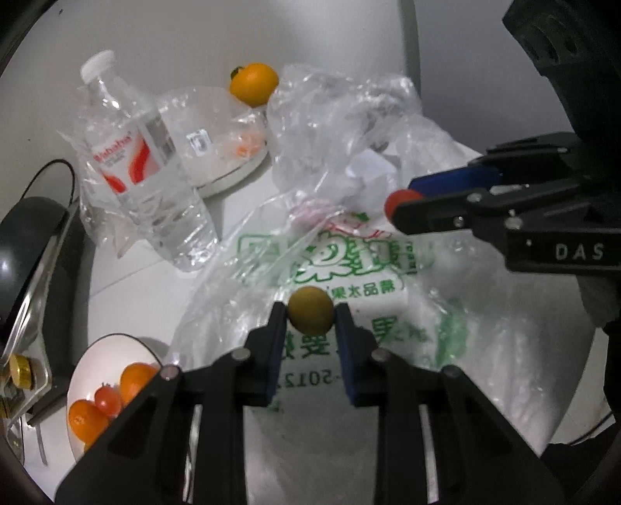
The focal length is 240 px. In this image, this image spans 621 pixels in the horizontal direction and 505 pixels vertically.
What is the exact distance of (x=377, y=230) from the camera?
18.9 cm

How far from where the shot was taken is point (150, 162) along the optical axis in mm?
141

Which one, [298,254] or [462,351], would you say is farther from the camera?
[298,254]

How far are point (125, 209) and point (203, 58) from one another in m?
0.41

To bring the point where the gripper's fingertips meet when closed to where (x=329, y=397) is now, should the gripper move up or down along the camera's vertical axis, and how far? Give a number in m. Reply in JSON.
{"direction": "down", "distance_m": 0.060}

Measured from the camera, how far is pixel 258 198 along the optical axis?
285 mm

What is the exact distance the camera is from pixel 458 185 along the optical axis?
11.7cm

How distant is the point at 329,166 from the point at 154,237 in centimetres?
16.6

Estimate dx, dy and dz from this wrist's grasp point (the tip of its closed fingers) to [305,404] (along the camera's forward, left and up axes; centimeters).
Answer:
(0.2, 0.2, -6.5)

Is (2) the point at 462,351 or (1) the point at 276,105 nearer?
(2) the point at 462,351

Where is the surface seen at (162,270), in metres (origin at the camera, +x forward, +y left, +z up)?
(0.235, 0.168, -0.023)

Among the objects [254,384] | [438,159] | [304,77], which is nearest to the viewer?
[254,384]

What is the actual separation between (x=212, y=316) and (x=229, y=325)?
0.64 inches

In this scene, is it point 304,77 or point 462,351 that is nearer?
point 462,351

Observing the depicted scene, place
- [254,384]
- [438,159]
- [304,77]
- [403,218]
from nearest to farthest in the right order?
[254,384], [403,218], [304,77], [438,159]

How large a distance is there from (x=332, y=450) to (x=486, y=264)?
0.19m

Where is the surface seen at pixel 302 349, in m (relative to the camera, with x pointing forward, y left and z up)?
(0.158, 0.004, -0.069)

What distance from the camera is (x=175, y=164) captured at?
0.544ft

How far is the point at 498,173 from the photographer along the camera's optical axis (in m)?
0.10

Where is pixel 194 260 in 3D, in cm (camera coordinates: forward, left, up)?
(21.9, 11.5, -1.0)

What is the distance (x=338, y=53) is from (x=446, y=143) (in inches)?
20.14

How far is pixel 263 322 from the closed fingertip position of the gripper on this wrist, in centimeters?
5.7

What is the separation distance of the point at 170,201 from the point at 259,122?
0.18m

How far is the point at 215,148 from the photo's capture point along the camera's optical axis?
0.27 meters

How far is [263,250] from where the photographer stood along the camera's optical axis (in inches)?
7.57

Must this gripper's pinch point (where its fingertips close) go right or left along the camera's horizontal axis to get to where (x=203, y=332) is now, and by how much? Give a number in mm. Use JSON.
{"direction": "left", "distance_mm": 73}

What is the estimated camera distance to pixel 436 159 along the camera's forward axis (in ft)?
0.61
